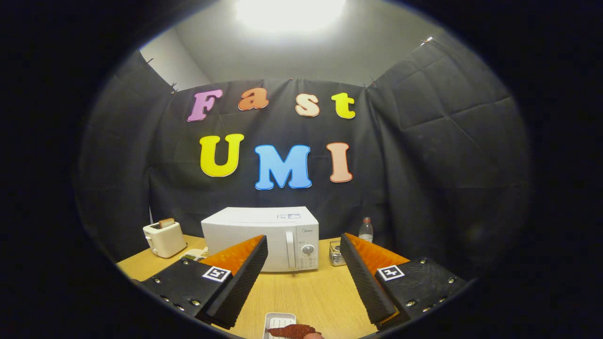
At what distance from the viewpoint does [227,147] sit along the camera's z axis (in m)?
0.883

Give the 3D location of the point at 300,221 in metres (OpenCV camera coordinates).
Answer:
(-0.017, 0.169, 0.470)

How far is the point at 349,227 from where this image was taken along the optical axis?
922 mm

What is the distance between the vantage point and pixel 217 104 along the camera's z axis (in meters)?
0.919

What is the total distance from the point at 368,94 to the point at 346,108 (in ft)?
0.932

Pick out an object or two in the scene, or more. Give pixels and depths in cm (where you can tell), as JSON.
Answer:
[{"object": "white toaster", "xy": [164, 238]}, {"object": "plastic bottle", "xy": [365, 230], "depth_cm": 52.8}, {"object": "small white tray", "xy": [278, 322]}, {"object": "wooden table", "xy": [306, 296]}, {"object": "glass", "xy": [335, 253]}, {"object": "vertical handle", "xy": [290, 250], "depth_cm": 43.4}]

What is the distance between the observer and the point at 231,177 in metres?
0.860

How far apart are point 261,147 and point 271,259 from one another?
729 mm

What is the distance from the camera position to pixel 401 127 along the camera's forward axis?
28.34 inches

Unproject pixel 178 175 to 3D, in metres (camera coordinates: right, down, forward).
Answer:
(-0.853, -0.002, 0.773)

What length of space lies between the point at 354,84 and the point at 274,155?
1.189 metres

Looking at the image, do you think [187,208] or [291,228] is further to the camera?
[187,208]

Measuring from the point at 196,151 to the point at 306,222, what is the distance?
900 millimetres

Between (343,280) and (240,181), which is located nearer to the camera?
(343,280)

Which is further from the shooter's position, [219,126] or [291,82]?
[291,82]

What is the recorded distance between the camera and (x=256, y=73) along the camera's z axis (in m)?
1.410

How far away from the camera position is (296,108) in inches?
39.76

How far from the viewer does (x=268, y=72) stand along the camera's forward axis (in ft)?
4.640
